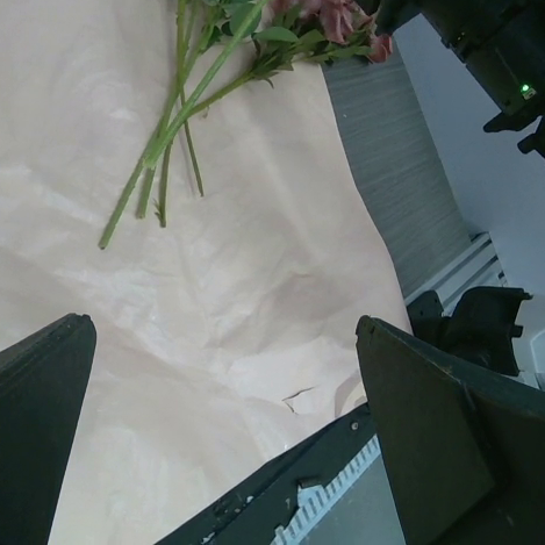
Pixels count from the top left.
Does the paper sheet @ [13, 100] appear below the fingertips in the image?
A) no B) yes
A)
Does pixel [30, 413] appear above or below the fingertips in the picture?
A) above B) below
B)
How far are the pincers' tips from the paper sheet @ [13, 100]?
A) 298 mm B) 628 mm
A)
